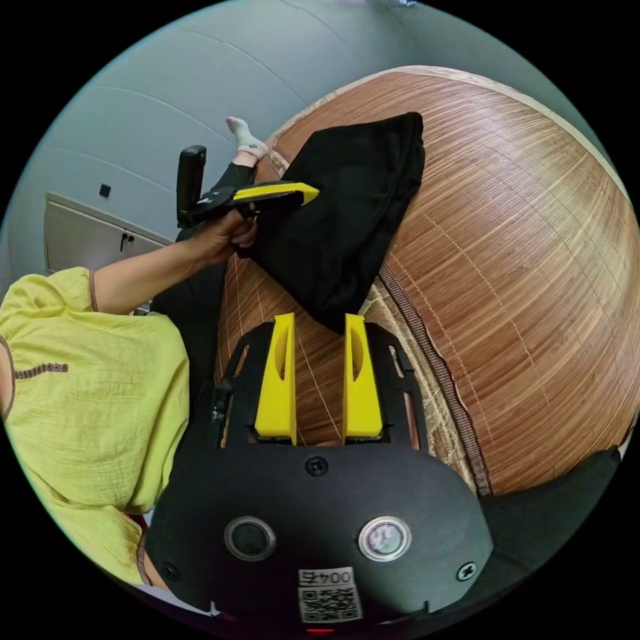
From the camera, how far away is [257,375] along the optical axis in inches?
3.06

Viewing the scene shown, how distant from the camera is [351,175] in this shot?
0.635 feet

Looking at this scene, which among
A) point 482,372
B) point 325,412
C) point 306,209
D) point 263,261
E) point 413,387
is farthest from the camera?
point 263,261

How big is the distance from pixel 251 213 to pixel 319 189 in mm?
101

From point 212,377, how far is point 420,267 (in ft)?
1.378

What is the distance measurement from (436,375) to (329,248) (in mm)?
159

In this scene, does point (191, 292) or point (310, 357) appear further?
point (191, 292)

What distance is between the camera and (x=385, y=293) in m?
0.171

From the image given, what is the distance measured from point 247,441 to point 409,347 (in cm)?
14.1

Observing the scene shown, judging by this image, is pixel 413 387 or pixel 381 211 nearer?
pixel 413 387

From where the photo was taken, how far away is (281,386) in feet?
0.243

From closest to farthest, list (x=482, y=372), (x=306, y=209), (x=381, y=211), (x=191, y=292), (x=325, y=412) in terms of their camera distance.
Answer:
(x=482, y=372)
(x=381, y=211)
(x=325, y=412)
(x=306, y=209)
(x=191, y=292)

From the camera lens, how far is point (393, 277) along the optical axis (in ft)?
0.553

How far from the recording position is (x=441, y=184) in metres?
0.150

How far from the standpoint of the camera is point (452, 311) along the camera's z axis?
0.133m

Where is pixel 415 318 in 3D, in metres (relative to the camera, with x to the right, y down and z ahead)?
(0.082, -0.006, 0.151)

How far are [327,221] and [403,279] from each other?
0.355 ft

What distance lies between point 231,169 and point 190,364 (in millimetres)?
586

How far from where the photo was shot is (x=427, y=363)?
138mm

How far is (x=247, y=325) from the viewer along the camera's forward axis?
0.959ft

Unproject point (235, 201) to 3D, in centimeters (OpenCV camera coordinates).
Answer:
(-11.0, -15.7, 19.0)

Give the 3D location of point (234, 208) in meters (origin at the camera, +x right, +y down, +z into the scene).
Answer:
(-0.112, -0.149, 0.196)

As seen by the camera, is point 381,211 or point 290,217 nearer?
point 381,211
